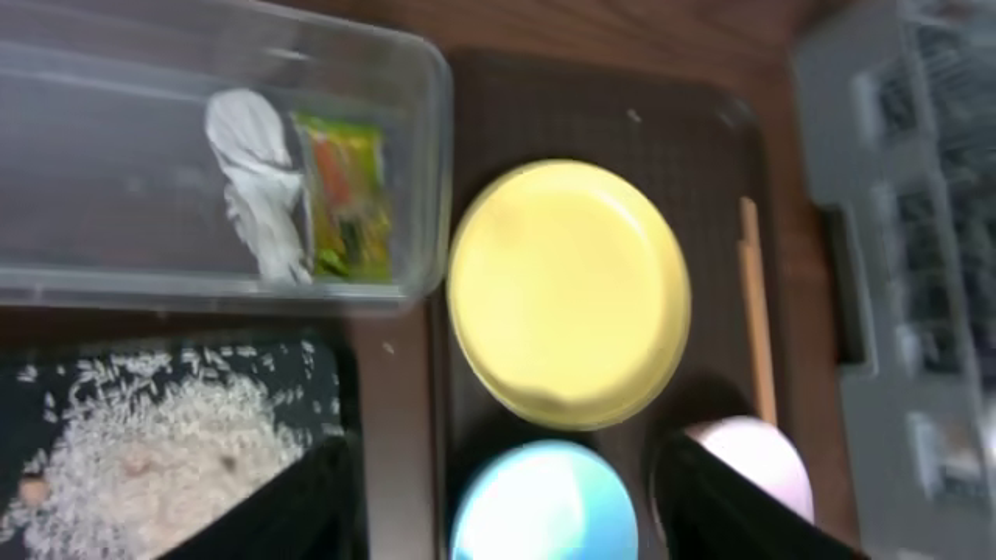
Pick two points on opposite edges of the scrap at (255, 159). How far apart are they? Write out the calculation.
Real size ~ 11.3 cm
Endpoints: (237, 89), (288, 283)
Size in pixels = sqrt((288 - 237)**2 + (283 - 89)**2) = 201 px
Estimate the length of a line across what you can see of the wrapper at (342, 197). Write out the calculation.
Real size ~ 4.2 cm
Endpoints: (310, 202), (384, 193)
Size in pixels = sqrt((384 - 310)**2 + (202 - 193)**2) = 75 px
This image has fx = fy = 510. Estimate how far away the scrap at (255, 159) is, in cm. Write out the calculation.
Distance from the camera = focal length * real size / size in pixels = 510 * 11.3 / 201 = 28.7 cm
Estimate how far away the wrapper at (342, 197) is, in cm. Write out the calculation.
Distance from the camera = focal length * real size / size in pixels = 510 * 4.2 / 75 = 28.6 cm
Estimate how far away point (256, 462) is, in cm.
28.8
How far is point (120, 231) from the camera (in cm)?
28.0
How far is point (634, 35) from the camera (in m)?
0.42
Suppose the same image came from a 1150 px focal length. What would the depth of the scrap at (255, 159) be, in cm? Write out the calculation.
Distance from the camera = focal length * real size / size in pixels = 1150 * 11.3 / 201 = 64.7 cm
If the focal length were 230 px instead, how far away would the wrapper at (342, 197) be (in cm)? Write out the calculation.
Distance from the camera = focal length * real size / size in pixels = 230 * 4.2 / 75 = 12.9 cm
